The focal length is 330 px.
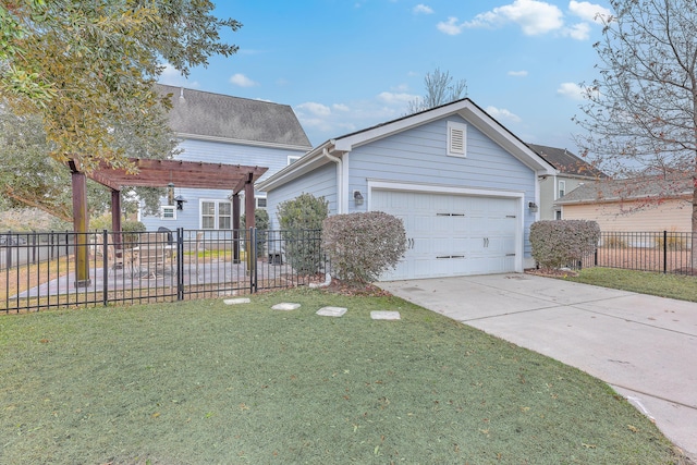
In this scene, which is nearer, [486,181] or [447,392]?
[447,392]

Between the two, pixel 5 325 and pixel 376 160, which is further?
pixel 376 160

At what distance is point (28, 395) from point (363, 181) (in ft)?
19.7

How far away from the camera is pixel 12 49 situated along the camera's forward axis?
228 centimetres

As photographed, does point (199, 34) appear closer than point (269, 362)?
No

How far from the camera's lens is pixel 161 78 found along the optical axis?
18.0ft

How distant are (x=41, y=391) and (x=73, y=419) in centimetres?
66

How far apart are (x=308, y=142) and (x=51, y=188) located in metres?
12.1

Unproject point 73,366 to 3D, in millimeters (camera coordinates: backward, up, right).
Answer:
(-3059, -1230, -2524)

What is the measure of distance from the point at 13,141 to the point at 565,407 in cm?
1523

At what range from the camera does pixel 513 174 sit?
9.20 m

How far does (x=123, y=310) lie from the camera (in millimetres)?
5078

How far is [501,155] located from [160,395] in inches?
361

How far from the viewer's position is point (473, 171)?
858cm

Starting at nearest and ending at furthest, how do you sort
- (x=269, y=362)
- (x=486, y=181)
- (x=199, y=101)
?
(x=269, y=362) < (x=486, y=181) < (x=199, y=101)

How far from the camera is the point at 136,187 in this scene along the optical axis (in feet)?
44.4

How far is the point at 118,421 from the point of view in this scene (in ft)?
7.23

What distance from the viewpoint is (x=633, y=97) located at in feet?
29.9

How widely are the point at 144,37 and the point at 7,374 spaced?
11.9 ft

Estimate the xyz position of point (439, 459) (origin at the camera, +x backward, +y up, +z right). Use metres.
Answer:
(-1.89, -1.29, 0.52)

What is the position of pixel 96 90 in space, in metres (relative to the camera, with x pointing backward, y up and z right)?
(-3.42, 1.45, -2.59)

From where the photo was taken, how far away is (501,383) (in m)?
2.80

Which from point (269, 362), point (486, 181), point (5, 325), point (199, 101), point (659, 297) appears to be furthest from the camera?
point (199, 101)
